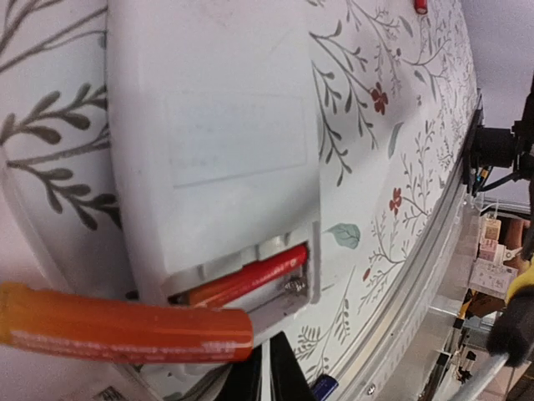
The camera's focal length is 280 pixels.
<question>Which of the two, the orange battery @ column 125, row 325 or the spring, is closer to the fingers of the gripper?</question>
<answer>spring</answer>
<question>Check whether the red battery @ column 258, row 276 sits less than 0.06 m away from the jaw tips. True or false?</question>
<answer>True</answer>
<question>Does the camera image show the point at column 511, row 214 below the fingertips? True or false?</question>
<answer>False</answer>
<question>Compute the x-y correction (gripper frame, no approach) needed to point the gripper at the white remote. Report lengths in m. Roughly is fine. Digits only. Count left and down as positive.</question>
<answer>[0.01, -0.08]</answer>
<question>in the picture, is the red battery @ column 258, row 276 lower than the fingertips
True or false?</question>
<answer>False</answer>
